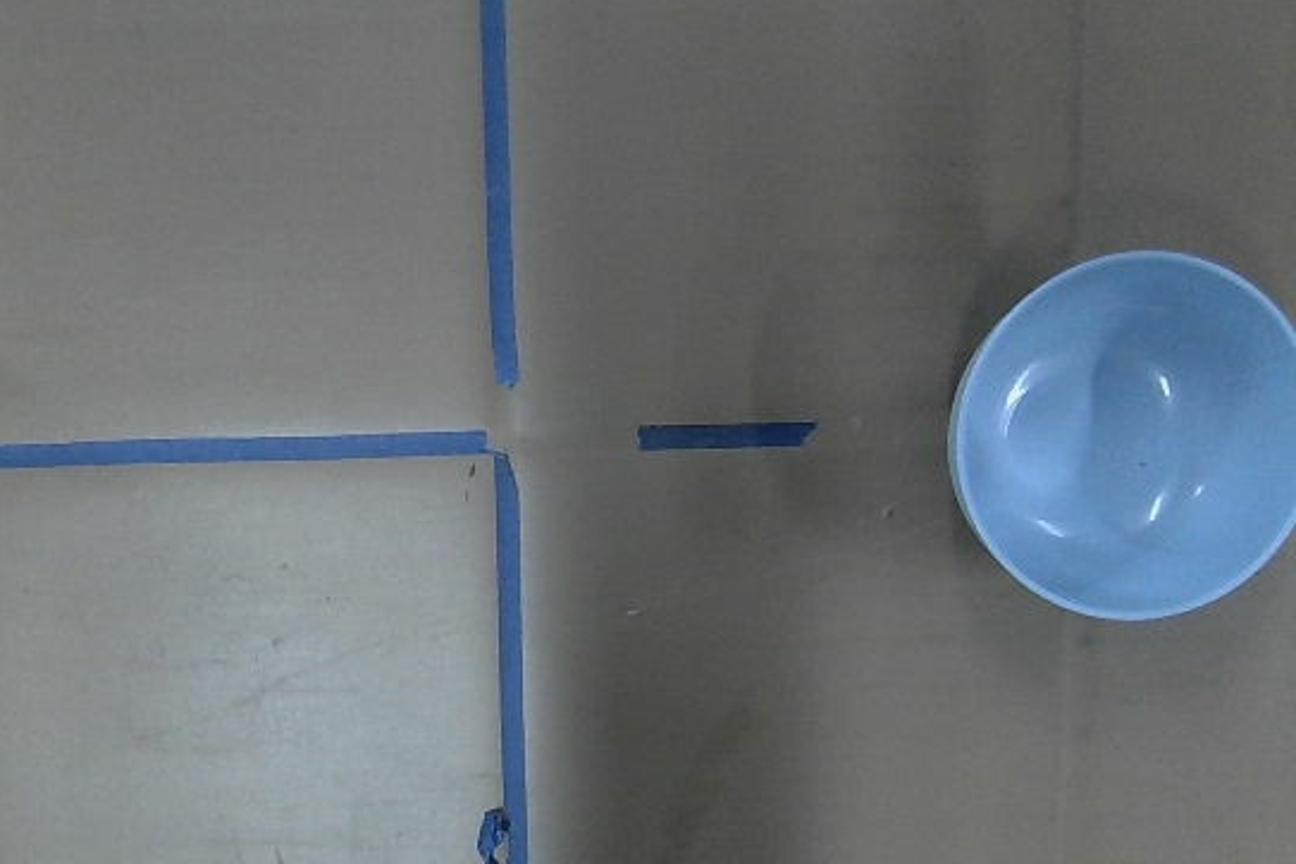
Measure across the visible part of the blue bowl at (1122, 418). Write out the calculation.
True span ≈ 13.4 cm
Edge pixels: (1122, 254), (1122, 619)
Span in the image = 619 - 254 = 365 px
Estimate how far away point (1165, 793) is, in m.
0.48
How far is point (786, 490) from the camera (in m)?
0.47
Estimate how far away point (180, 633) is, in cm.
47.4
